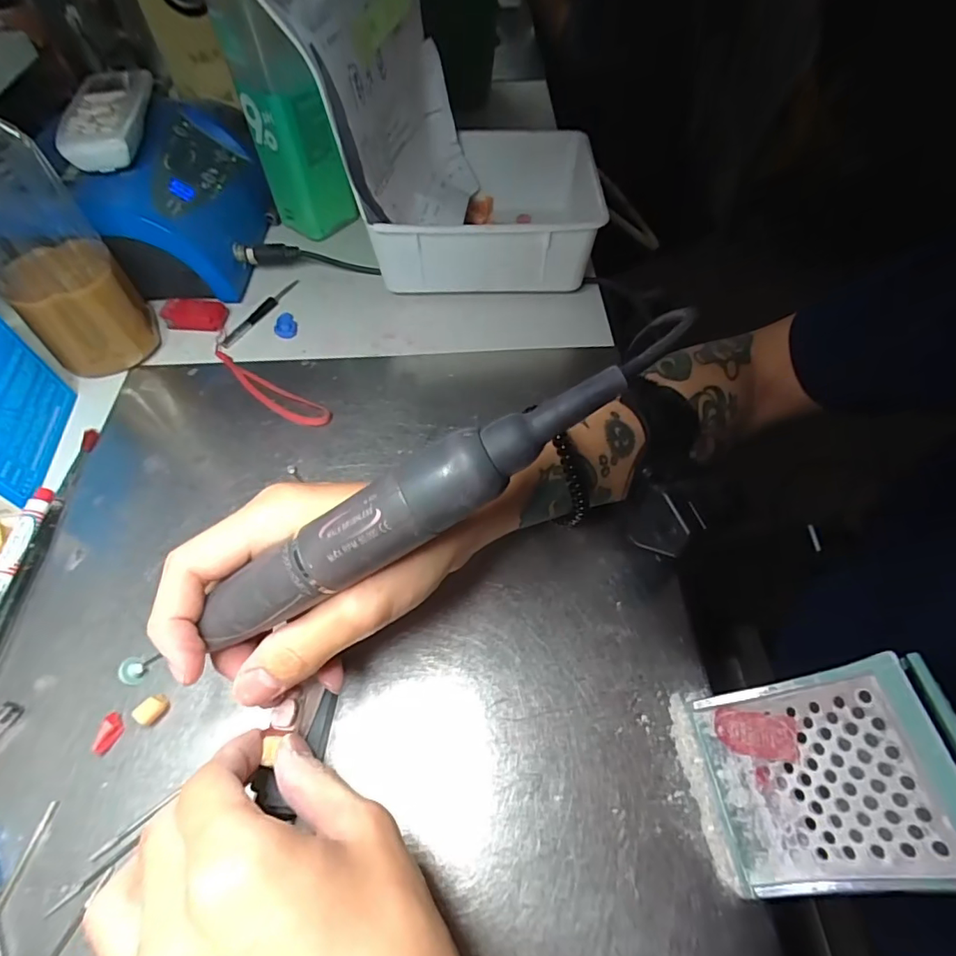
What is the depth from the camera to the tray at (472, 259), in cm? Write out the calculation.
Edges: (366, 224), (604, 224)
Actual size parallel to the image plane ≈ 19.8 cm
Apparent size = 604 − 366 = 238 px
Focal length ≈ 510 px
Distance from the camera = focal length × actual size / apparent size = 510 × 19.8 / 238 = 42.4 cm
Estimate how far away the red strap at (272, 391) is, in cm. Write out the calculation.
Edges: (216, 356), (330, 421)
Actual size parallel to the image plane ≈ 9.4 cm
Apparent size = √((330 − 216)² + (421 − 356)²) = 131 px
Distance from the camera = focal length × actual size / apparent size = 510 × 9.4 / 131 = 36.6 cm
